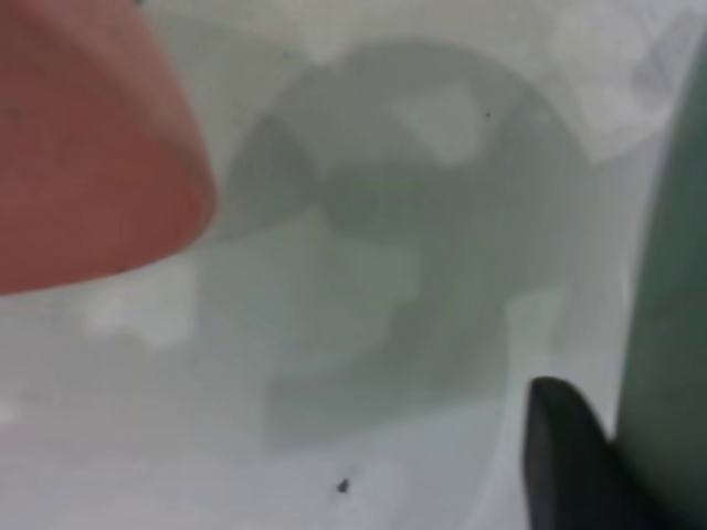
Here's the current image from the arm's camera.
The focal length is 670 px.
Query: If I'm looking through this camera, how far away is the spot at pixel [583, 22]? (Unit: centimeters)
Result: approx. 31.1 centimeters
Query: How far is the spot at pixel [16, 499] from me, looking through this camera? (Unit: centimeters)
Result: approx. 18.1 centimeters
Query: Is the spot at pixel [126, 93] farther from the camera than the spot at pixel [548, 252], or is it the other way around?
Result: the spot at pixel [548, 252]
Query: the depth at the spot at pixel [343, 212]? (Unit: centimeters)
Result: approx. 23.7 centimeters
